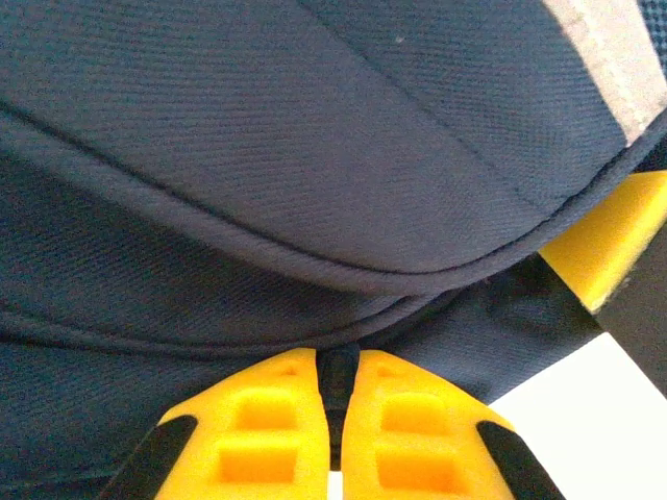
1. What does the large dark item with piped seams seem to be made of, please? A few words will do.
Woven fabric
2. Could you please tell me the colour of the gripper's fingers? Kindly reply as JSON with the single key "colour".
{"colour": "yellow"}
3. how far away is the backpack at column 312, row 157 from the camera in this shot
5.7 centimetres
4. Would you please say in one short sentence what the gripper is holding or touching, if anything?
The gripper's fingers appear to be touching the dark item with piped seams.
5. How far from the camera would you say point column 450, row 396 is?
6.9 centimetres
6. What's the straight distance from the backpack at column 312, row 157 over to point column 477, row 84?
2.8 centimetres
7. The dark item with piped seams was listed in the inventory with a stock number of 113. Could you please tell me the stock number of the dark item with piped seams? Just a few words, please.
Stock number 113
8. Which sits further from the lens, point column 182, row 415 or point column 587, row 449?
point column 587, row 449
